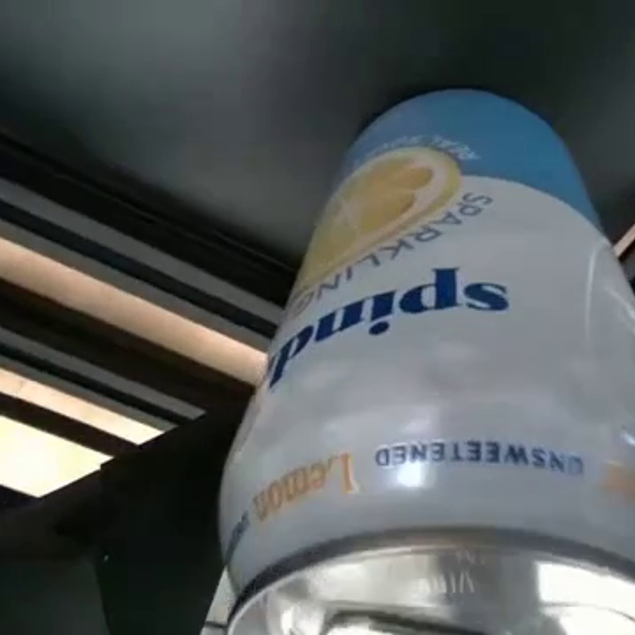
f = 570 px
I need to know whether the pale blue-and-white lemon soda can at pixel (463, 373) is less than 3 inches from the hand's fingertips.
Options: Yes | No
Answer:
Yes
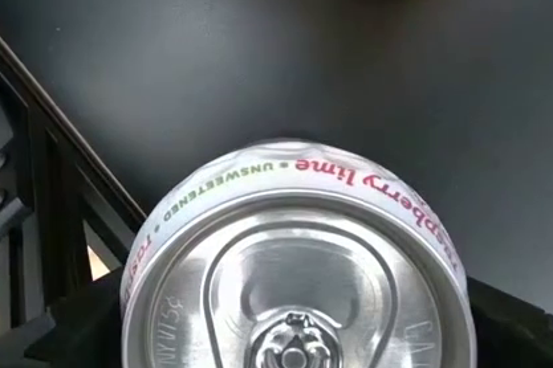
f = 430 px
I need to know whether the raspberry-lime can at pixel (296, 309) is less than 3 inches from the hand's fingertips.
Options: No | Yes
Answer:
Yes
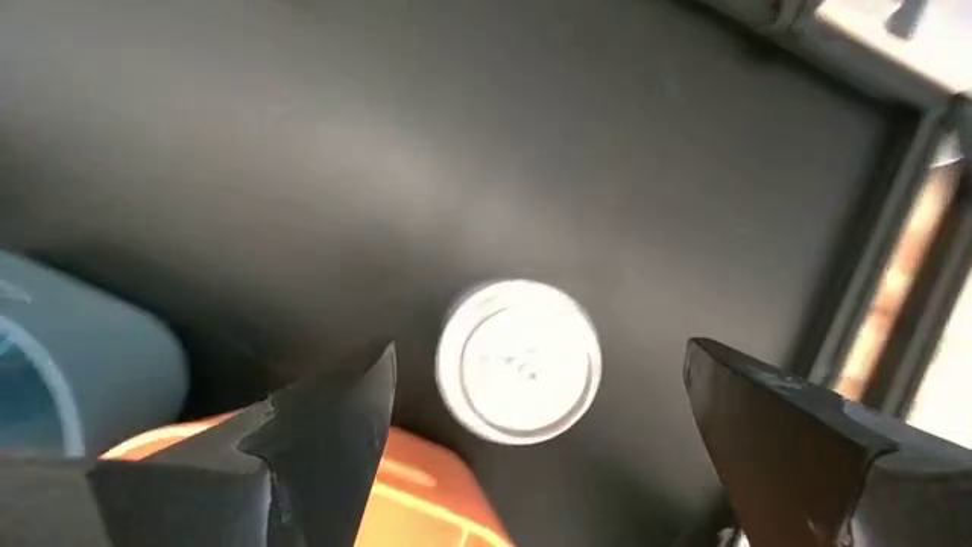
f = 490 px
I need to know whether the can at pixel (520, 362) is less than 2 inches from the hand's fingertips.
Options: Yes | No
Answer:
No
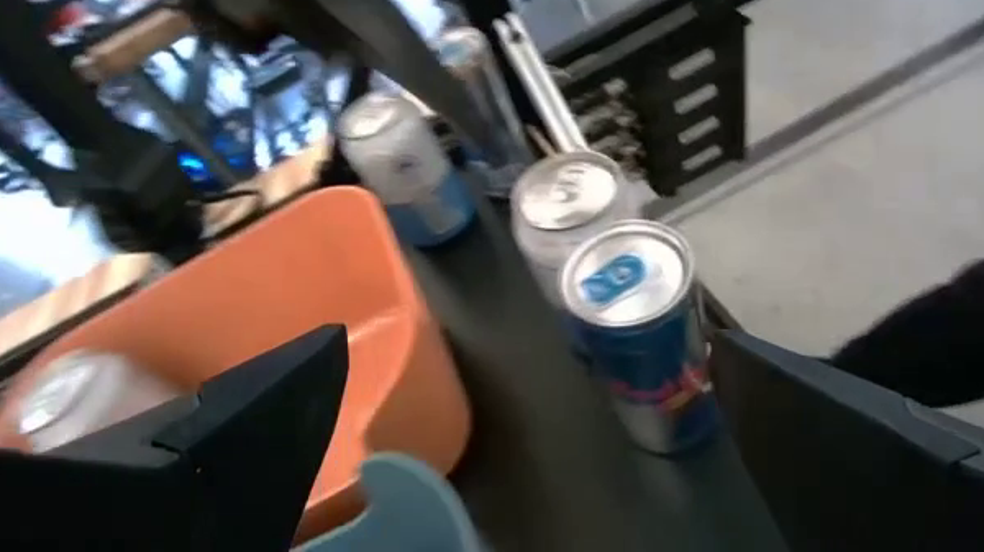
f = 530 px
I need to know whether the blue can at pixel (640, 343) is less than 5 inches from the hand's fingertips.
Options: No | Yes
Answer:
Yes
